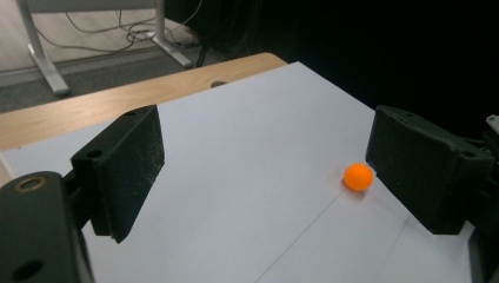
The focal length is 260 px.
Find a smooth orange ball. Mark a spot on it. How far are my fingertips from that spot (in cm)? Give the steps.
Where the fingertips would meet: pixel (260, 130), depth ≈ 10.8 cm
Smooth orange ball: pixel (358, 176), depth ≈ 36.8 cm
Forward = object depth − fingertip depth = 36.8 − 10.8 = 26.0 cm
Right of the fingertips ≈ 15.3 cm
Down from the fingertips ≈ 5.5 cm
Straight-line distance = √(forward² + right² + down²) = √(26.0² + 15.3² + 5.5²) = 30.7 cm
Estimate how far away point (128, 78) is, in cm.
160.8
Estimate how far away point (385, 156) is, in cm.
9.1
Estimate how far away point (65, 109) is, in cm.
40.1
